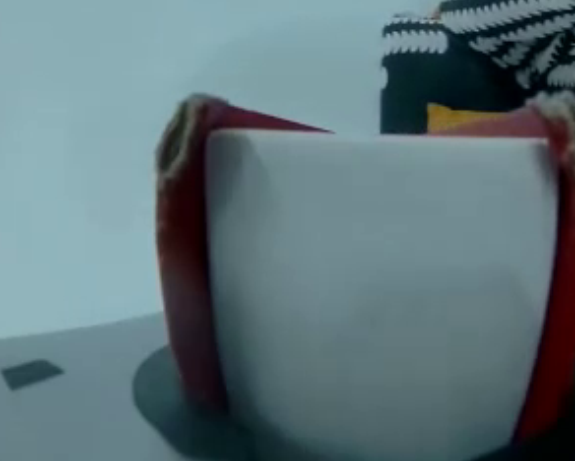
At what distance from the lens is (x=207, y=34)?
1.634ft

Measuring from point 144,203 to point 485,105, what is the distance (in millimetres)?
662

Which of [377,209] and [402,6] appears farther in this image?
[402,6]

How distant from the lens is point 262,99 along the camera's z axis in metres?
0.526

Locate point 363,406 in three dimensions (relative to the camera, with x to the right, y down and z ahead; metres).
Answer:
(0.017, 0.046, 0.075)

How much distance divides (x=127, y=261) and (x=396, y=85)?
2.061 feet

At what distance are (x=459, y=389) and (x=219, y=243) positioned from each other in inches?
2.62

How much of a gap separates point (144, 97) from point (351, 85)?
15.70 inches

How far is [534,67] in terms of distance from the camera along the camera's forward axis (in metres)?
0.346

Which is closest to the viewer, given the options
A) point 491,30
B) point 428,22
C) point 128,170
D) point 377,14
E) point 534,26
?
point 534,26

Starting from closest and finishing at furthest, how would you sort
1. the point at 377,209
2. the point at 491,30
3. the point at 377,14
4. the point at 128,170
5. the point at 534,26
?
the point at 377,209 → the point at 534,26 → the point at 491,30 → the point at 377,14 → the point at 128,170

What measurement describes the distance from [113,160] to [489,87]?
0.725 meters

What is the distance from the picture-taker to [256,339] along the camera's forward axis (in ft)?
0.246

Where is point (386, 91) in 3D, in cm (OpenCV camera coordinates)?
(17.3, -24.9, 47.8)

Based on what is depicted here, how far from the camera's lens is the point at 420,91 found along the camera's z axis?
1.437 feet

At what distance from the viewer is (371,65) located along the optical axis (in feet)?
1.618

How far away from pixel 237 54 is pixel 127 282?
1.654ft

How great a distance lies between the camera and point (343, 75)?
503 mm

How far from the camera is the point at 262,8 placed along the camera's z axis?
0.477 m

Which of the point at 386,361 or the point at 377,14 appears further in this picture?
the point at 377,14

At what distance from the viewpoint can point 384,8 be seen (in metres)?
0.457

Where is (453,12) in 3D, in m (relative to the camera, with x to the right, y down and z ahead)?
(0.261, -0.353, 0.348)

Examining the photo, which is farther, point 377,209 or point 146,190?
point 146,190
